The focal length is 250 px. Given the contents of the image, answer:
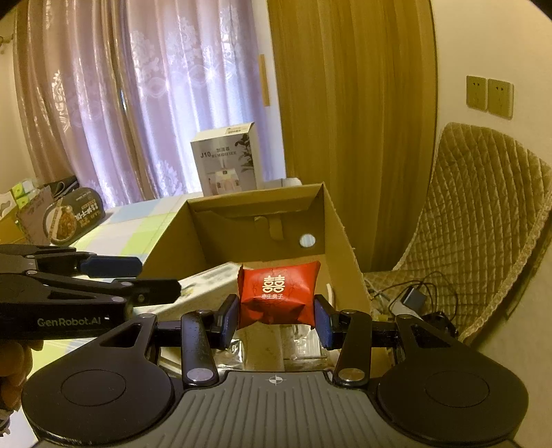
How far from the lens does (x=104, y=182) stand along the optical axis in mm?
1307

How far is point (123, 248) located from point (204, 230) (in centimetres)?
25.7

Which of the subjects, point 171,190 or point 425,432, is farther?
point 171,190

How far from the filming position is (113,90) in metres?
1.064

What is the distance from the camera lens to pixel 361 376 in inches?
2.21

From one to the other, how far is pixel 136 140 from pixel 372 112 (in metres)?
1.205

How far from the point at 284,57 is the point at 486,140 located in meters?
0.531

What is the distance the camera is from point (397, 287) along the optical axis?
736 mm

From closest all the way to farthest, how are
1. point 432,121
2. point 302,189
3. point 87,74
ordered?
point 302,189, point 432,121, point 87,74

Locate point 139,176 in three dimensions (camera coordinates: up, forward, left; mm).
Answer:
(373, 1329, 784)

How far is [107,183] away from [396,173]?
152.3 cm

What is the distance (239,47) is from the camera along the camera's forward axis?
42.24 inches

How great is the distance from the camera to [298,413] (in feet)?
0.149

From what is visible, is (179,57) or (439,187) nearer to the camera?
(439,187)

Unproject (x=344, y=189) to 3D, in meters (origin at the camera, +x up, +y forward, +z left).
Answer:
(0.151, 0.744, -0.211)

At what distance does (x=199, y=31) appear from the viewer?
1.004m

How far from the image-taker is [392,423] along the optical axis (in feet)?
0.130

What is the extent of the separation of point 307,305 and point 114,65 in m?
1.618

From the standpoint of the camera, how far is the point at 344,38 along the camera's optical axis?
50.3cm

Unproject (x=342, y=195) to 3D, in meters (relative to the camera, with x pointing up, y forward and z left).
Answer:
(0.134, 0.755, -0.207)

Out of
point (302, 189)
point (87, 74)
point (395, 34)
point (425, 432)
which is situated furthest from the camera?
point (87, 74)

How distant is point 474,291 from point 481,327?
0.097 meters

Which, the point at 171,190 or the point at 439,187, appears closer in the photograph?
the point at 439,187
